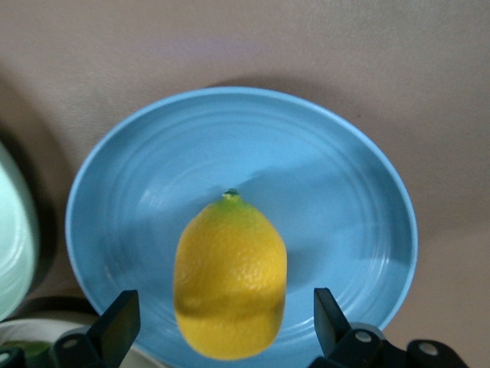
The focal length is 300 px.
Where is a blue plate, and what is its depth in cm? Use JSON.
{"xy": [344, 199], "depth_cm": 16.2}
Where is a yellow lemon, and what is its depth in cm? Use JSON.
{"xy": [230, 277], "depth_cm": 13.4}
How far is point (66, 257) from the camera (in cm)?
21.3
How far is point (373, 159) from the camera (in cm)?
14.3
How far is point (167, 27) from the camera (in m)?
0.149
